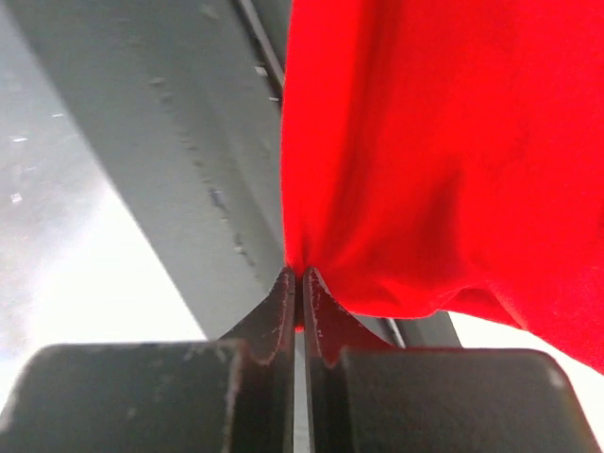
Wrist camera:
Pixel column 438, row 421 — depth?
About 3 cm

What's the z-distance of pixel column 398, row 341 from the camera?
About 22 cm

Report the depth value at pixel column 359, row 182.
About 17 cm

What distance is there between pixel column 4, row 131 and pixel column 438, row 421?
About 31 cm

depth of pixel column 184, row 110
About 19 cm

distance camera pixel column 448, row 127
About 16 cm

